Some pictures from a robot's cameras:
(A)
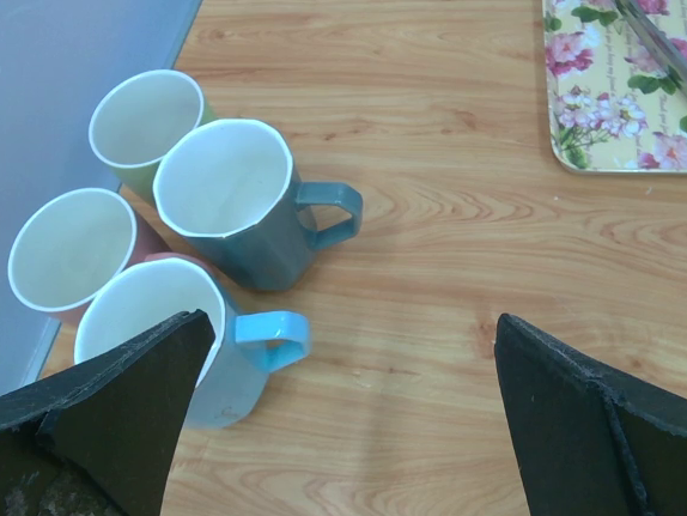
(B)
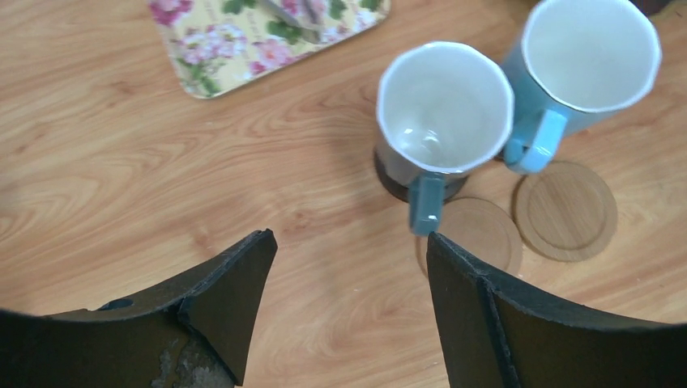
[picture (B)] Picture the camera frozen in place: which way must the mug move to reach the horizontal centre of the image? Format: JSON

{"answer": "left"}

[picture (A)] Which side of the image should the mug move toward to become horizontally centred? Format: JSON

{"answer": "right"}

